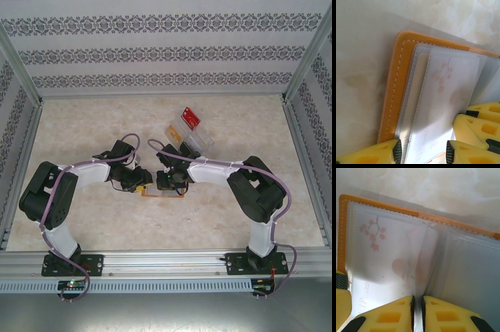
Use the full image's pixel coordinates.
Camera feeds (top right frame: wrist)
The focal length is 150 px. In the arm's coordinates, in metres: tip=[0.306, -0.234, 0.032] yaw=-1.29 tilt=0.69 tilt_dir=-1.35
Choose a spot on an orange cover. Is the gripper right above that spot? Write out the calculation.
Orange cover: pixel (395, 87)
Going straight down, the gripper lands at: (416, 139)
Gap right in the picture: about -0.011 m
Gap up in the picture: about 0.041 m
Picture right, in the arm's axes = (cos(yaw), sin(yaw)) = (cos(-1.29), sin(-1.29)) = (0.277, -0.961)
Picture up, in the arm's axes = (-sin(yaw), cos(yaw)) = (0.961, 0.277)
Move = gap right * picture right + gap up * picture up = -0.011 * (0.277, -0.961) + 0.041 * (0.961, 0.277) = (0.036, 0.022) m
Goal = tip + move = (0.306, -0.234) + (0.036, 0.022) = (0.342, -0.212) m
Distance to move = sqrt(0.036^2 + 0.022^2) = 0.042 m
Lined up (within 0.02 m)? 0.042 >= 0.02, so no
